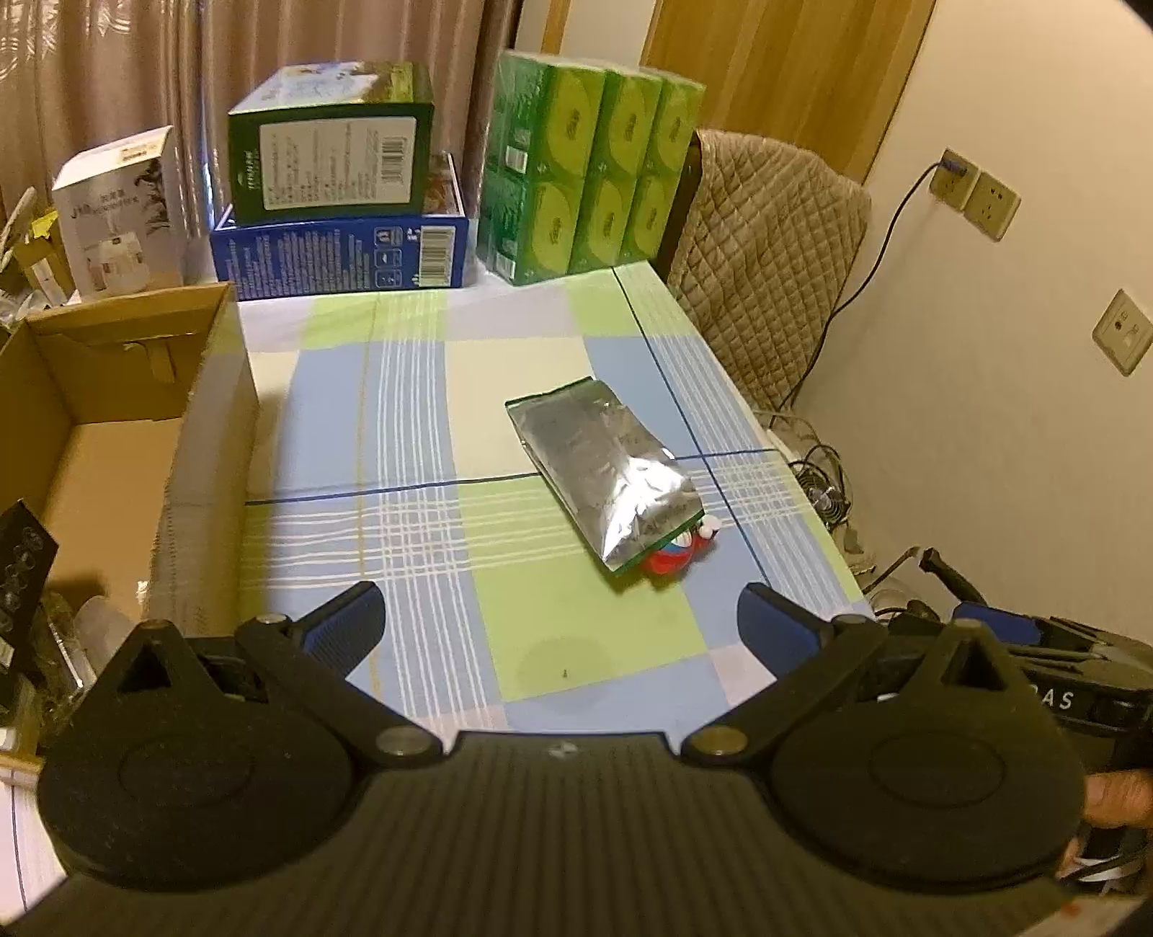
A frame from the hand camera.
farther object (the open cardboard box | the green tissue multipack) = The green tissue multipack
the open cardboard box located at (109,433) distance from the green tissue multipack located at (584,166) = 21.8 in
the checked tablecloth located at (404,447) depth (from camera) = 16.6 in
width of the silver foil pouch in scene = 3.2 in
